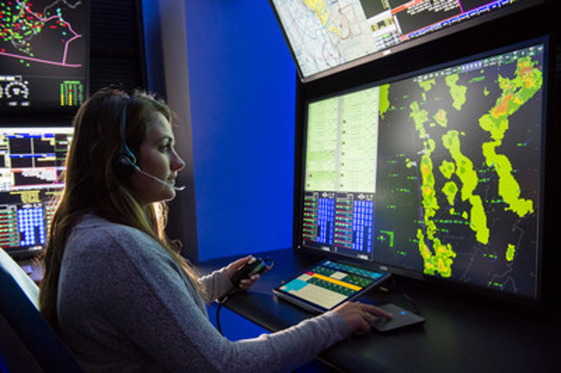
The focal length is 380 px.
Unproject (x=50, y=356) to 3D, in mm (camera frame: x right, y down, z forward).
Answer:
(-331, 244, 539)

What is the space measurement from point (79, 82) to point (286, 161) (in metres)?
0.97

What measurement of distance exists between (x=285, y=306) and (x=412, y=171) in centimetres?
48

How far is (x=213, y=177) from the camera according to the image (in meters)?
1.57

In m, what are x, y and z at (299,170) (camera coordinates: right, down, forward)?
(0.07, -0.06, 1.46)

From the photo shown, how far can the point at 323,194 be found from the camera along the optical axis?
1.27m

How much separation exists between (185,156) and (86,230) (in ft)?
3.10

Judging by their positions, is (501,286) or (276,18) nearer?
(501,286)

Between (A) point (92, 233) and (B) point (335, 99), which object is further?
(B) point (335, 99)

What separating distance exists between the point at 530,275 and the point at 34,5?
1.88 meters

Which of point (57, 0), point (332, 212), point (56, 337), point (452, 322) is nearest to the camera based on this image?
point (56, 337)

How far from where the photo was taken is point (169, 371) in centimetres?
65

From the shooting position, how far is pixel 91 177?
2.54ft

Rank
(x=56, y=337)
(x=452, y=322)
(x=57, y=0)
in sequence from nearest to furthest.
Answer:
(x=56, y=337), (x=452, y=322), (x=57, y=0)

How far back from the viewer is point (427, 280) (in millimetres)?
962

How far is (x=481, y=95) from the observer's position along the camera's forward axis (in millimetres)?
876

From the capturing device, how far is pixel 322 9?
48.2 inches

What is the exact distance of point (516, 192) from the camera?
81 centimetres

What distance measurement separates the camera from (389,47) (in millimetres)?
1119

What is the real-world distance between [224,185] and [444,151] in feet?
3.06

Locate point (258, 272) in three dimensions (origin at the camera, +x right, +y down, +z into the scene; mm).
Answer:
(-62, 240, 1052)

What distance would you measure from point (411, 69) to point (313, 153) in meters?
0.43

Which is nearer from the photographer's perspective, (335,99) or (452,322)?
(452,322)
